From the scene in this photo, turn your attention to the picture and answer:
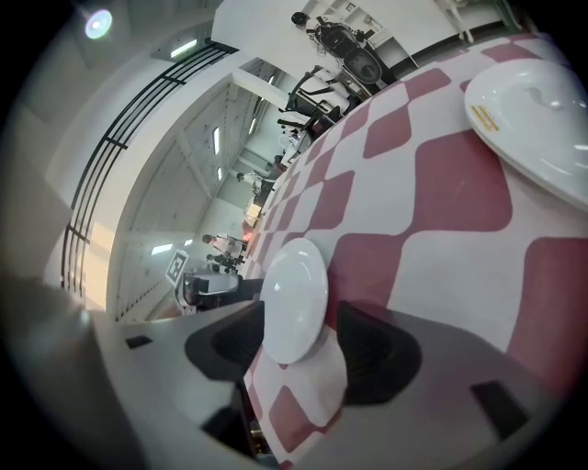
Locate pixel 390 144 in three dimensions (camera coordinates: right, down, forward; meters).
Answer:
(0.098, -0.097, 0.118)

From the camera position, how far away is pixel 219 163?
14.745 ft

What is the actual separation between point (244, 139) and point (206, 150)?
1.926m

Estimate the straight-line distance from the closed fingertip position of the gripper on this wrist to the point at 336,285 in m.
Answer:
0.042

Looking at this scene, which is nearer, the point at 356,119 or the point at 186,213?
the point at 356,119

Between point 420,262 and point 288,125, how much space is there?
7.056 ft

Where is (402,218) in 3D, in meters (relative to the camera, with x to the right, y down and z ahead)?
(0.075, -0.012, 0.088)

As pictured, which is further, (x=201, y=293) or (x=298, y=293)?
(x=201, y=293)

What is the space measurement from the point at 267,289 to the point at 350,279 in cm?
14.8

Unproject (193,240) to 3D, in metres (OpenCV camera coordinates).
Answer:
(-4.047, 0.205, 4.504)

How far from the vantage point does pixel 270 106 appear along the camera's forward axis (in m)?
4.262

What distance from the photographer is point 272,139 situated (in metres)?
4.620

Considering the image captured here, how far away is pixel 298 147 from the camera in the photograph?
223.5 centimetres

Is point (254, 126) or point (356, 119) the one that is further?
point (254, 126)

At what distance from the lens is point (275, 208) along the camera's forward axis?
407 mm

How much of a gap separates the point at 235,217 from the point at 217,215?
0.735 meters

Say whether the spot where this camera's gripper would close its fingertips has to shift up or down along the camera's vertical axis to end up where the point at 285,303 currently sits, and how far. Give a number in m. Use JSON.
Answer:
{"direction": "down", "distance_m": 0.032}

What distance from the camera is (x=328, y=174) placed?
211 mm

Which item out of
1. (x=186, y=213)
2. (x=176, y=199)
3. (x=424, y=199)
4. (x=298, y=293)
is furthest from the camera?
(x=186, y=213)

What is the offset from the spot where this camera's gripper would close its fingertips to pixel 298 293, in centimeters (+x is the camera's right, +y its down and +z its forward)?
(0.5, 1.3, 4.3)

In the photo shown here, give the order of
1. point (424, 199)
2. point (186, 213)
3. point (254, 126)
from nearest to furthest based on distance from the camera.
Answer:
point (424, 199) < point (186, 213) < point (254, 126)

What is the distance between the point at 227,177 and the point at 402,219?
581.4 centimetres

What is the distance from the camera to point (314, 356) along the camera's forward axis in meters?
0.100

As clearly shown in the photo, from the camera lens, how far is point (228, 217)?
4.826m

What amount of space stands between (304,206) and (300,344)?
0.659ft

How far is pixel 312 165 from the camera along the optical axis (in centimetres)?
28.8

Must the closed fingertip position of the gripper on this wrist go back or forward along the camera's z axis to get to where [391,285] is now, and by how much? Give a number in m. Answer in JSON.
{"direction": "back", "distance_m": 0.028}
